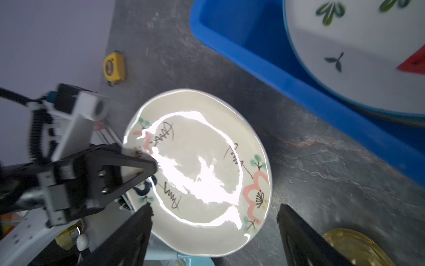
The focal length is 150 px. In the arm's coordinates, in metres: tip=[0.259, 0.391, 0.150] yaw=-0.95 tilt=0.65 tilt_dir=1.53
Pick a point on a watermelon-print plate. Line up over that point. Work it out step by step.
Watermelon-print plate: at (356, 57)
Spot straight below the gripper: (251, 172)
Gap right in the picture ≈ 0.086 m
Gap up in the picture ≈ 0.105 m
Picture right, in the arm's axes = (cos(yaw), sin(yaw)) = (cos(-0.95), sin(-0.95)) = (0.582, -0.813)
Picture up, in the arm's axes = (-sin(yaw), cos(yaw)) = (0.813, 0.582)
Move = gap right · picture right + gap up · picture up = 0.086 · (0.582, -0.813) + 0.105 · (0.813, 0.582) = (0.135, -0.009) m
New position = tip + move = (0.259, 0.391) + (0.135, -0.009) = (0.394, 0.382) m
Length of the move = √(0.135² + (-0.009)²) = 0.135 m
Lined up to begin with (within 0.02 m)? 0.135 ≥ 0.02, so no
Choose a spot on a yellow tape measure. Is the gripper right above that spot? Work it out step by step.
Yellow tape measure: at (113, 66)
Spot straight below the gripper: (251, 172)
Gap right in the picture ≈ -0.338 m
Gap up in the picture ≈ 0.164 m
Picture right, in the arm's axes = (cos(yaw), sin(yaw)) = (cos(-0.95), sin(-0.95)) = (0.582, -0.813)
Picture up, in the arm's axes = (-sin(yaw), cos(yaw)) = (0.813, 0.582)
Move = gap right · picture right + gap up · picture up = -0.338 · (0.582, -0.813) + 0.164 · (0.813, 0.582) = (-0.063, 0.370) m
New position = tip + move = (0.259, 0.391) + (-0.063, 0.370) = (0.196, 0.761) m
Length of the move = √((-0.063)² + 0.370²) = 0.375 m
Lined up (within 0.02 m)? 0.375 ≥ 0.02, so no
